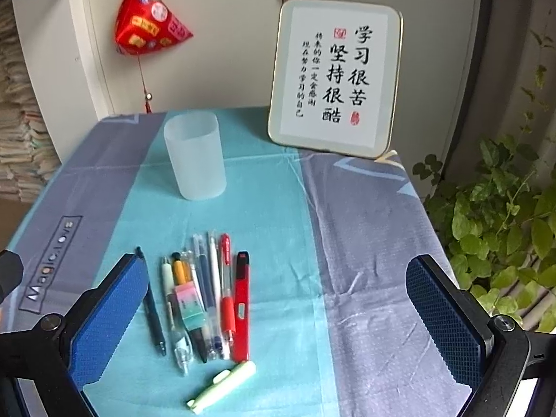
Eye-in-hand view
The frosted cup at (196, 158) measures 6.7 cm across.
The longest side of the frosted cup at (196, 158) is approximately 12.2 cm.
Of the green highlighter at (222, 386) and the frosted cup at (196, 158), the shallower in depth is the green highlighter.
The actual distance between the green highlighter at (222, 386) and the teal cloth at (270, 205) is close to 23.1 cm.
